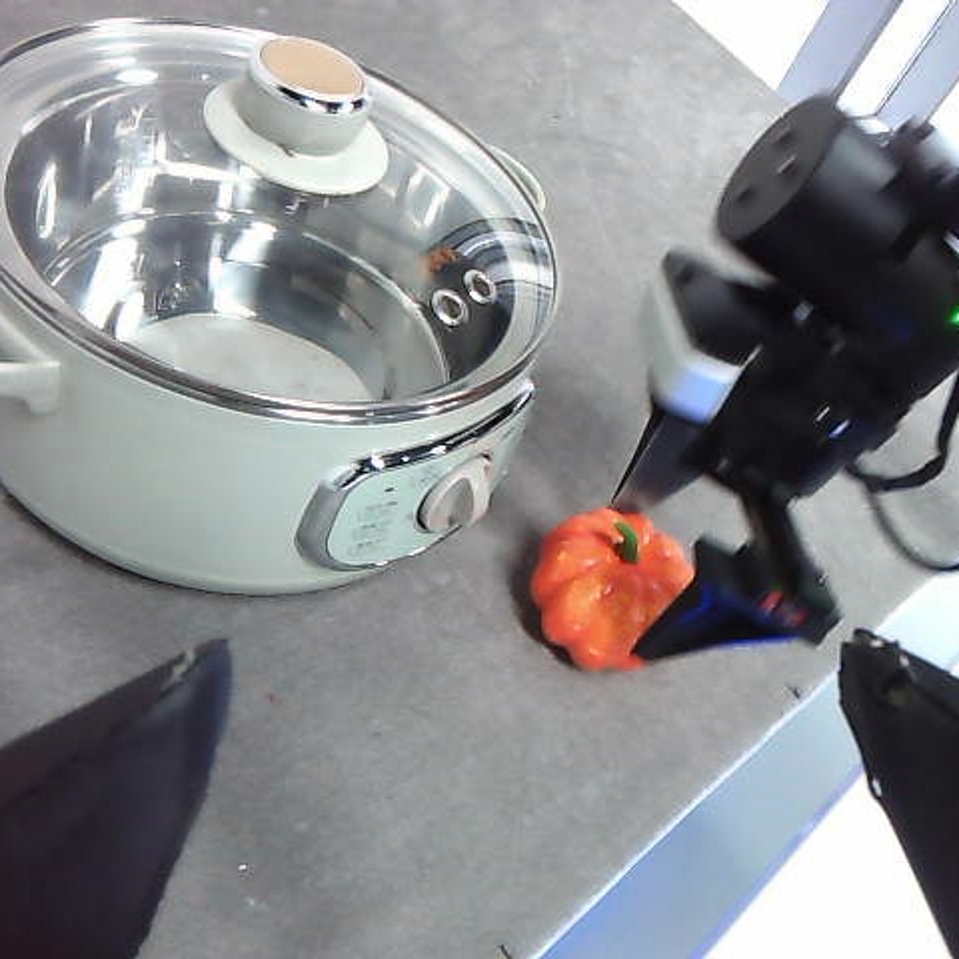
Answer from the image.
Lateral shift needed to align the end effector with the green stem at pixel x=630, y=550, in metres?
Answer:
Probably 0.044 m to the right.
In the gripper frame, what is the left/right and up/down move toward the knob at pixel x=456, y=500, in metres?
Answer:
The gripper should go 0.035 m to the left and 0.070 m down.
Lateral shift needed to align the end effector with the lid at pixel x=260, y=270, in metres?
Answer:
Probably 0.150 m to the left.
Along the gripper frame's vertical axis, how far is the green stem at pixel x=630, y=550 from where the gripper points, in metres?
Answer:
You'd move 0.114 m down.
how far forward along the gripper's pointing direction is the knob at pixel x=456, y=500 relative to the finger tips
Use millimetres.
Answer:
The knob at pixel x=456, y=500: 240 mm.
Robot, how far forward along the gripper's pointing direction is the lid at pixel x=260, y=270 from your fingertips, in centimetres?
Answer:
The lid at pixel x=260, y=270: 38.2 cm.
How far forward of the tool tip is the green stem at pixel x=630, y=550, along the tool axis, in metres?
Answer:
Still 0.286 m.
